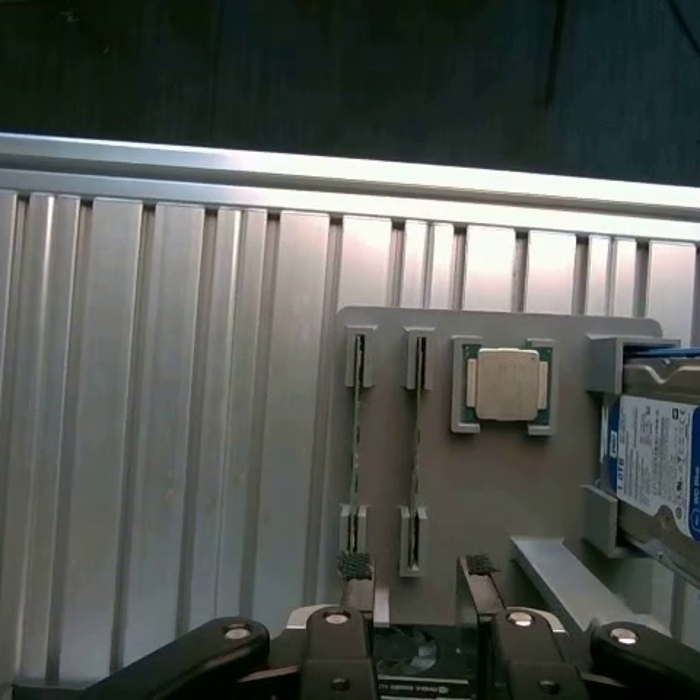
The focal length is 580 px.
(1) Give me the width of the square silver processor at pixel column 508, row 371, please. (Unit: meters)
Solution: 0.038
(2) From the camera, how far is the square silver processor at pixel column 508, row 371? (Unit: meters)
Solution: 0.346
